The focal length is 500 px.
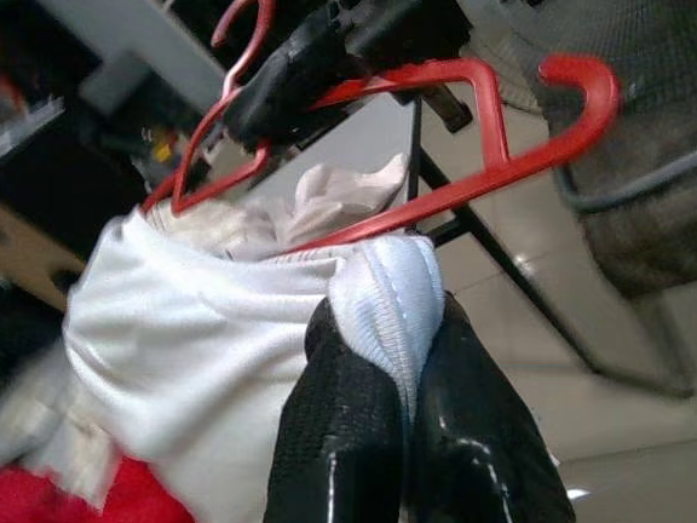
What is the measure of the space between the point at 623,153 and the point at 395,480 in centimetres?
78.9

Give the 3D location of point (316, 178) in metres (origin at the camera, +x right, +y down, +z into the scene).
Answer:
(-0.035, -0.090, 0.537)

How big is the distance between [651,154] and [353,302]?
2.481ft

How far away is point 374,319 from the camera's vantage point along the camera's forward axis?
6.8 centimetres

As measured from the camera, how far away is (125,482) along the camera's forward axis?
0.324 meters

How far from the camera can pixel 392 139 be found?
589mm

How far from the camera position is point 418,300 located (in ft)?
0.235

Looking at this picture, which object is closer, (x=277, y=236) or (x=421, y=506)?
(x=421, y=506)

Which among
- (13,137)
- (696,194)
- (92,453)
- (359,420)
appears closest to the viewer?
(359,420)

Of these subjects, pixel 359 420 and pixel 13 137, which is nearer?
pixel 359 420

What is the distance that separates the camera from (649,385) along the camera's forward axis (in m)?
0.913

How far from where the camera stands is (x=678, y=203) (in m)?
0.611

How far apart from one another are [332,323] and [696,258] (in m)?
0.718

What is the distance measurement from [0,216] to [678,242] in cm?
115.5

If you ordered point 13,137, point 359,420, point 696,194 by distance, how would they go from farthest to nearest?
1. point 13,137
2. point 696,194
3. point 359,420

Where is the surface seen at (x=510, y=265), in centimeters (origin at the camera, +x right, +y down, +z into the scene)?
(26.7, 0.7, 81.5)

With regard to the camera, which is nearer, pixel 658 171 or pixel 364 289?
pixel 364 289

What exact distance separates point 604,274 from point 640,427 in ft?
1.252

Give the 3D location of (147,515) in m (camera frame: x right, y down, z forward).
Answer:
(-0.120, 0.151, 0.289)

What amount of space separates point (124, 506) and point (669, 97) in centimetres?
81.8

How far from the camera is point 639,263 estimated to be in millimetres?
651

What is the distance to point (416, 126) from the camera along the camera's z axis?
583mm

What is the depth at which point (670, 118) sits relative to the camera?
2.281ft
